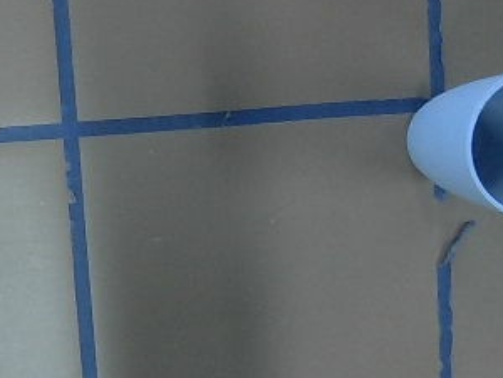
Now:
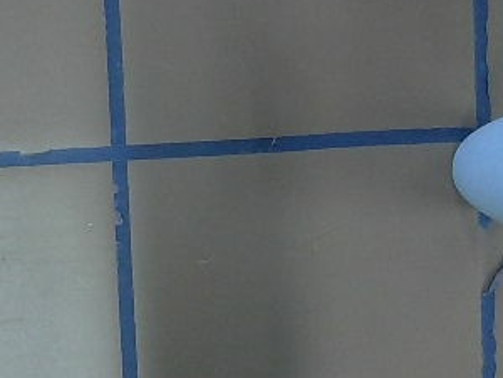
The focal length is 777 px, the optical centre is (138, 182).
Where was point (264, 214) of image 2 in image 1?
[219, 189]
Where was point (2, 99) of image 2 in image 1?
out of view
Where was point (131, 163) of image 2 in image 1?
[82, 140]
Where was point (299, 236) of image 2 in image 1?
[254, 210]
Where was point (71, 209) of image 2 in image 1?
[22, 188]
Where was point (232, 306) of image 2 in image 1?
[188, 283]
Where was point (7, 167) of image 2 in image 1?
out of view
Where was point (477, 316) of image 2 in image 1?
[432, 287]
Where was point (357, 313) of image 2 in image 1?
[314, 286]
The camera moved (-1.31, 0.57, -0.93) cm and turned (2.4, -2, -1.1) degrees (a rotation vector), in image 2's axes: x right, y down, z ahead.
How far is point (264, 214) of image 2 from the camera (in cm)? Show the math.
In image 1: (219, 189)
Lens distortion: small
Without the rotation = (219, 189) rotated by (-2.4, 2, 1.1) degrees = (246, 224)
Parallax in x = 246 - 264 = -18 px
Pixels from centre = 246 - 138 = 108 px
Depth = (focal length * move right - pixels from centre * move ahead) / parallax = (777 * (-1.31) - 108 * (-0.93)) / (-18) = (-1017.87 - (-100.44)) / (-18) = -917.43 / (-18) = 51.0 cm
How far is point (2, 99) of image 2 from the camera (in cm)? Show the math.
In image 1: out of view, so can't triangulate
Depth by eye: about 50.1 cm
